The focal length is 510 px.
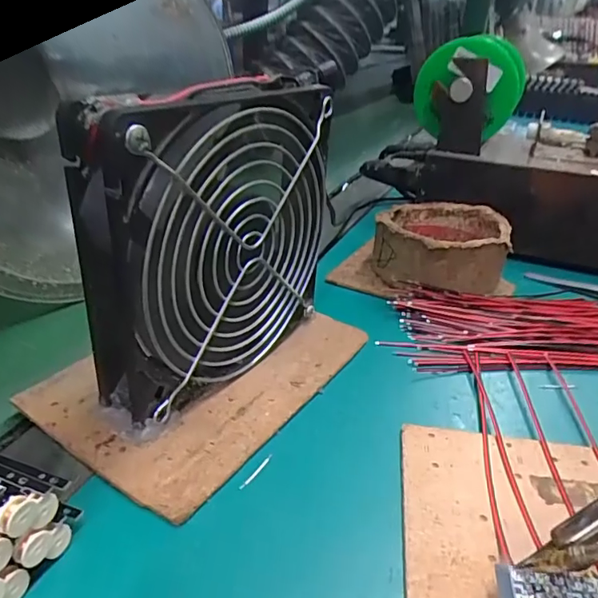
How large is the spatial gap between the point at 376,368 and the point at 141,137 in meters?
0.156

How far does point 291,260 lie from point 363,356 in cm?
6.2

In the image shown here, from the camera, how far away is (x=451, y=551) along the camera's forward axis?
0.530 feet

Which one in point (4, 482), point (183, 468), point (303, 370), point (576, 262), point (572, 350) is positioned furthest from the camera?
point (576, 262)

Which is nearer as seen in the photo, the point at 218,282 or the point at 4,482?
the point at 4,482

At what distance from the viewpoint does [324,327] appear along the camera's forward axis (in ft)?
0.900

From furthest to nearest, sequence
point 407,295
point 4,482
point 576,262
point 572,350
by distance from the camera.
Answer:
point 576,262, point 407,295, point 572,350, point 4,482

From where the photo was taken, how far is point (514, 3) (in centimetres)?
142.8

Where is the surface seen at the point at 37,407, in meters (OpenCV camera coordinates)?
(-0.107, 0.044, 0.207)

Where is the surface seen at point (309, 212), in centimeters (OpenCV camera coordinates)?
(0.5, -4.0, 23.5)

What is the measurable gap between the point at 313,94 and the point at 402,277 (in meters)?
0.132

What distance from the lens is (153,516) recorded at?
16.9 centimetres

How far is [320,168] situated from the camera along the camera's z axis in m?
0.229

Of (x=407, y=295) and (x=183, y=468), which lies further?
(x=407, y=295)

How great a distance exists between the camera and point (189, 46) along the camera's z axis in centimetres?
26.7

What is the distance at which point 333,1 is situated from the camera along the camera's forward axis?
1.528 ft

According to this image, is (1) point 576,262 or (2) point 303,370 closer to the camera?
(2) point 303,370

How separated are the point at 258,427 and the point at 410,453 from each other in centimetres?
6.1

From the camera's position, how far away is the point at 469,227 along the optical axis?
35.5 cm

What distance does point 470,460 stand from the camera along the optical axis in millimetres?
196

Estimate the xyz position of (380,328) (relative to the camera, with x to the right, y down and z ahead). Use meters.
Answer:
(0.045, 0.017, 0.283)

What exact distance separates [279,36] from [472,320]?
1.103 ft

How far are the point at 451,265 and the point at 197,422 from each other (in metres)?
0.171
